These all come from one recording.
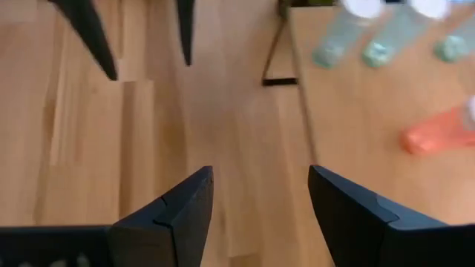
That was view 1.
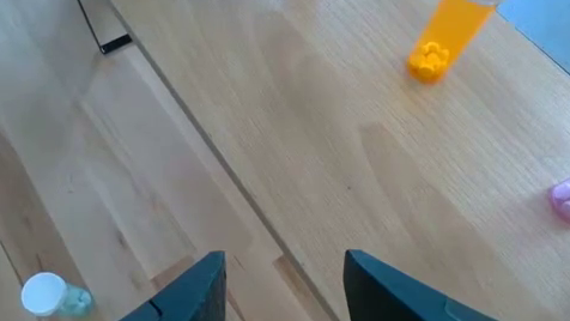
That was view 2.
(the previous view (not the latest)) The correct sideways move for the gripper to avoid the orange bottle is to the left.
